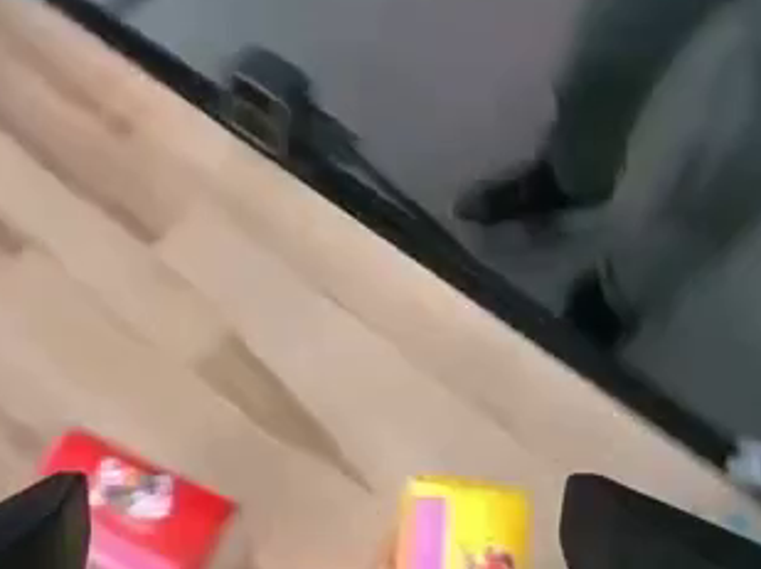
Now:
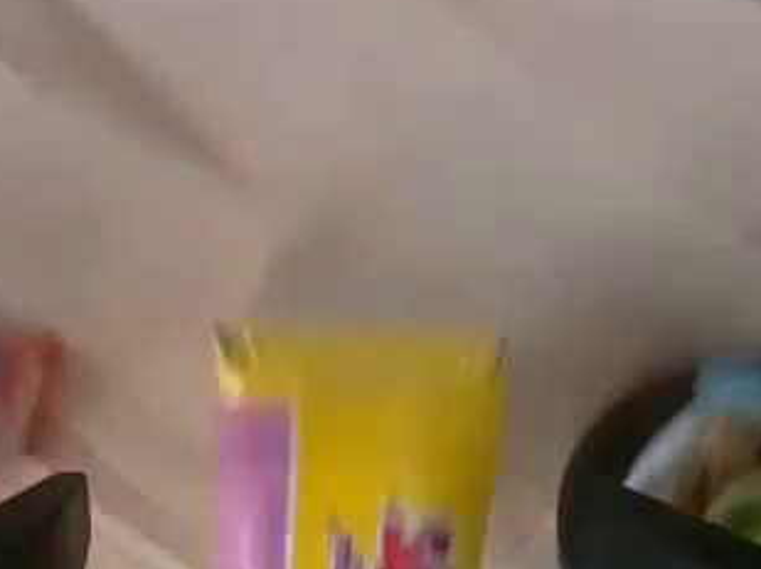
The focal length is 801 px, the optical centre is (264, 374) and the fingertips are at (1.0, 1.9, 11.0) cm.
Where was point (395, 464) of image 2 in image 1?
[489, 525]
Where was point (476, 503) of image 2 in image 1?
[524, 555]
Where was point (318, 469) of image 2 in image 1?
[456, 524]
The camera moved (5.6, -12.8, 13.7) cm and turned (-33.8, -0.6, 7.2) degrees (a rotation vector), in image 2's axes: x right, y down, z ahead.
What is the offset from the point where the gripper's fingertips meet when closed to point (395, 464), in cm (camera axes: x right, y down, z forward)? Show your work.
In image 1: (489, 525)
Lens distortion: small
Without the rotation = (489, 525) rotated by (33.8, 0.6, -7.2) degrees = (503, -1)
Disparity in y = -1 - 464 = -465 px
Pixels from centre = -1 - 374 = -375 px
Depth = (focal length × move down - pixels from centre × move ahead) / disparity = (801 × (-12.8) - (-375) × 13.7) / (-465) = (-10252.8 - (-5137.5)) / (-465) = -5115.3 / (-465) = 11.0 cm
Right of the camera = (x - centre x) × depth / focal length = (395 - 264) × 11.0 / 801 = 1.8 cm
Down from the camera = (y - centre y) × depth / focal length = (464 - 374) × 11.0 / 801 = 1.2 cm
Offset = (right, down, depth) - fingertips = (1.8, 1.2, 11.0) - (1.0, 1.9, 11.0) = (0.8, -0.7, 0.0) cm
Would closing now pinch that exact spot? yes
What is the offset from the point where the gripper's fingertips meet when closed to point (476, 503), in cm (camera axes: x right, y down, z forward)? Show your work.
In image 1: (524, 555)
Lens distortion: small
Without the rotation = (524, 555) rotated by (33.8, 0.6, -7.2) degrees = (539, 28)
Disparity in y = 28 - 503 = -475 px
Pixels from centre = 28 - 374 = -346 px
Depth = (focal length × move down - pixels from centre × move ahead) / disparity = (801 × (-12.8) - (-346) × 13.7) / (-475) = (-10252.8 - (-4740.2)) / (-475) = -5512.6 / (-475) = 11.6 cm
Right of the camera = (x - centre x) × depth / focal length = (476 - 264) × 11.6 / 801 = 3.1 cm
Down from the camera = (y - centre y) × depth / focal length = (503 - 374) × 11.6 / 801 = 1.9 cm
Offset = (right, down, depth) - fingertips = (3.1, 1.9, 11.6) - (1.0, 1.9, 11.0) = (2.1, 0.0, 0.6) cm
Would closing now pinch that exact spot? maybe
